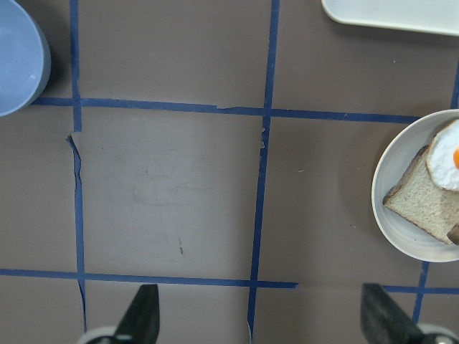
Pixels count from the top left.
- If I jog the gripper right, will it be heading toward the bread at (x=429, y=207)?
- Yep
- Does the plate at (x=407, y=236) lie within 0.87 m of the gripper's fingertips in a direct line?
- Yep
